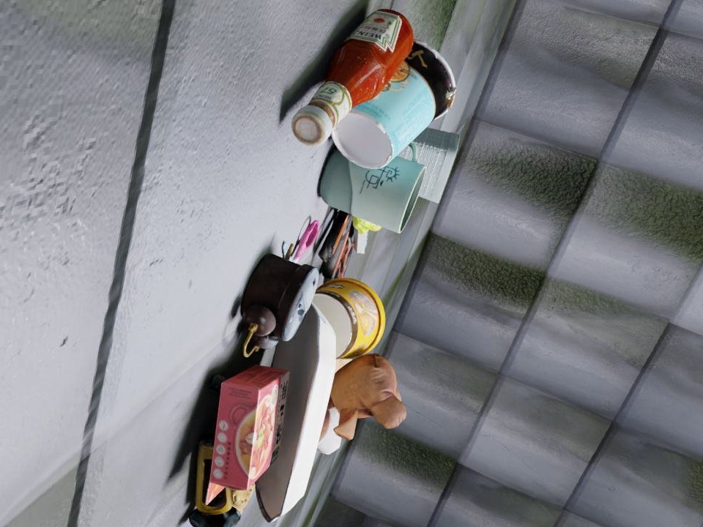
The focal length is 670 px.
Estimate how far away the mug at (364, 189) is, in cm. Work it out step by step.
Opposite edges: (321, 168), (416, 200)
Actual span: about 11.8 cm
Span in pixels = sqrt((416 - 321)^2 + (200 - 168)^2) = 100 px
Depth = focal length * actual span / span in pixels = 670 * 11.8 / 100 = 79.1 cm
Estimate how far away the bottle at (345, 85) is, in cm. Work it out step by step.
Opposite edges: (404, 15), (300, 141)
Actual span: about 15.4 cm
Span in pixels = sqrt((404 - 300)^2 + (141 - 15)^2) = 163 px
Depth = focal length * actual span / span in pixels = 670 * 15.4 / 163 = 63.3 cm
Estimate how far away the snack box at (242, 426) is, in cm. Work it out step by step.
Opposite edges: (257, 365), (240, 489)
Actual span: about 13.3 cm
Span in pixels = sqrt((257 - 240)^2 + (489 - 365)^2) = 125 px
Depth = focal length * actual span / span in pixels = 670 * 13.3 / 125 = 71.3 cm
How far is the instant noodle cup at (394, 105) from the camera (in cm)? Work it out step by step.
Opposite edges: (445, 60), (349, 161)
Actual span: about 15.4 cm
Span in pixels = sqrt((445 - 349)^2 + (161 - 60)^2) = 139 px
Depth = focal length * actual span / span in pixels = 670 * 15.4 / 139 = 74.2 cm
